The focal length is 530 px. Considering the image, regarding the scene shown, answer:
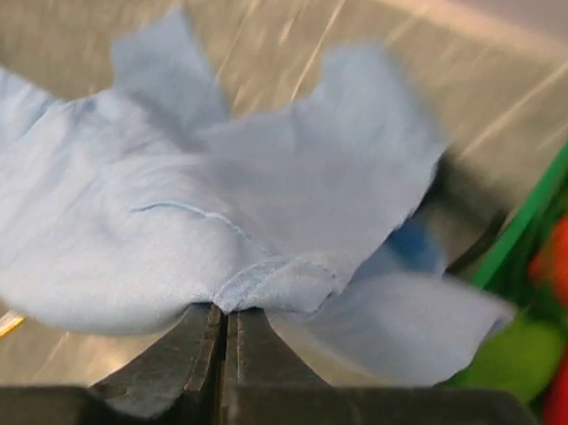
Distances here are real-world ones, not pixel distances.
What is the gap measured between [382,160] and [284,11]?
0.236 metres

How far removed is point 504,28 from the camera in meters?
0.538

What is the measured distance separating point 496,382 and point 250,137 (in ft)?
1.011

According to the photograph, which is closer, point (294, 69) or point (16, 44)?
point (294, 69)

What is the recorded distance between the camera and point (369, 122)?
52.0 centimetres

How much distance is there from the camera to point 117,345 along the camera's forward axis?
0.529m

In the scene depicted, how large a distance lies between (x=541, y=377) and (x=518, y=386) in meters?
0.017

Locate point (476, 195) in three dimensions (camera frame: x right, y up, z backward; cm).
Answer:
(15.0, 1.3, -42.5)

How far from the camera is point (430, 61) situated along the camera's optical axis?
1.813 feet

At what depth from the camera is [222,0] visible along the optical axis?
0.640 metres

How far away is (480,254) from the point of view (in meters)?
0.480

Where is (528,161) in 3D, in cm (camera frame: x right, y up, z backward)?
(22.3, 4.6, -50.0)

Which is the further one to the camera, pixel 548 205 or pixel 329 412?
pixel 548 205

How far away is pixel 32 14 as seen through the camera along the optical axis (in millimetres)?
715

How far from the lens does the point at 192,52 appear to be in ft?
2.057

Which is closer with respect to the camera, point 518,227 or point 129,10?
point 518,227

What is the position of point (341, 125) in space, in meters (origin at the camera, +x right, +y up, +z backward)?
(0.056, 0.085, -0.526)

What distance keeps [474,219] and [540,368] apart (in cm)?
15.0

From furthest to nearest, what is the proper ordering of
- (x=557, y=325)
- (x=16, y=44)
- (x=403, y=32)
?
(x=16, y=44), (x=403, y=32), (x=557, y=325)

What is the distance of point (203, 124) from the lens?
23.01 inches

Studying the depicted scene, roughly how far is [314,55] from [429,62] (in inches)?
4.75

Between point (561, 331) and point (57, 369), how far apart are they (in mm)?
470

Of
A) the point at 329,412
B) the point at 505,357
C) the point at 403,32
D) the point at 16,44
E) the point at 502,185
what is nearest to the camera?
the point at 329,412
